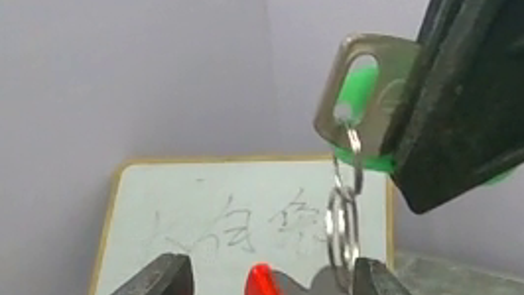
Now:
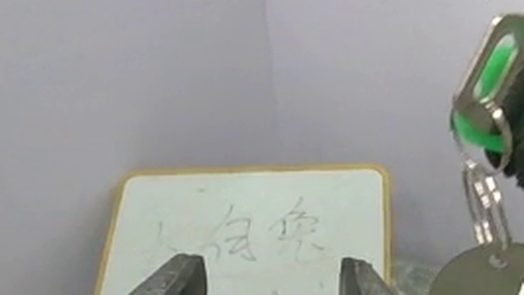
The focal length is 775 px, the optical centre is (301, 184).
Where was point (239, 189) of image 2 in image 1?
[238, 179]
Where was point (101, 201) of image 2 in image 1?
[97, 191]
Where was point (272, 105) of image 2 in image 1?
[271, 91]
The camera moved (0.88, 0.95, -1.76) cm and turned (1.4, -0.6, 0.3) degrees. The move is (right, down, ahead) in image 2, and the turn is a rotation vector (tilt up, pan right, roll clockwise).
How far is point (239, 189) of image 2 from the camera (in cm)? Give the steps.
In image 1: (238, 179)
Lens distortion: small
With the camera's turn undone = (238, 179) rotated by (-1.4, 0.6, -0.3) degrees = (246, 198)
Shift in y = 198 - 189 = 9 px, too small to triangulate
Depth by eye ~ 84.1 cm
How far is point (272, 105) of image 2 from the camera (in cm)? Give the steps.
In image 1: (271, 91)
Lens distortion: small
With the camera's turn undone = (271, 91) rotated by (-1.4, 0.6, -0.3) degrees = (279, 110)
Shift in x = 279 - 272 = 7 px, too small to triangulate
Depth by eye ~ 102.2 cm
